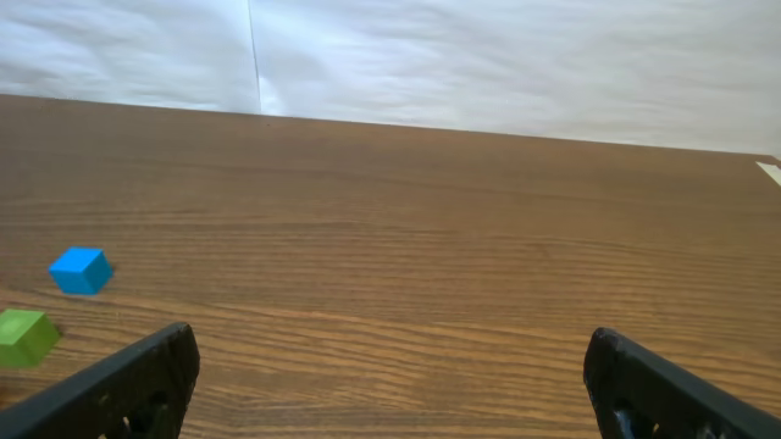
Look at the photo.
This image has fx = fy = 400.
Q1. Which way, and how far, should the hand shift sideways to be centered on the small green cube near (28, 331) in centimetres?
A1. Maybe 23.9 cm left.

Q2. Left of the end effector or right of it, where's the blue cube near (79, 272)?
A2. Left, no doubt.

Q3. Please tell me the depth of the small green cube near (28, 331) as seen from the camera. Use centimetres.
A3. The small green cube near (28, 331) sits about 26.0 cm away.

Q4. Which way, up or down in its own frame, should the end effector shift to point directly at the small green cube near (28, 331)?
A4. In the end effector's frame, pointing straight at the small green cube near (28, 331) requires the gripper to move down.

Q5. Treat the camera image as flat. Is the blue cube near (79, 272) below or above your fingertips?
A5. The blue cube near (79, 272) appears above the fingertips in the camera image.

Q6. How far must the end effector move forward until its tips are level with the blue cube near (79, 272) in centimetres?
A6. Estimated 17.2 cm.

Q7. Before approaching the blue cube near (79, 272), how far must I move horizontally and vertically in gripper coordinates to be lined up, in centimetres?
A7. To line the gripper up with the blue cube near (79, 272) in its own frame, it should move 24.1 cm left and 10.3 cm down.

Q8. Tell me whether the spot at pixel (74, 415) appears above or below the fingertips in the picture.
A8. In the picture, the spot at pixel (74, 415) is below the fingertips.

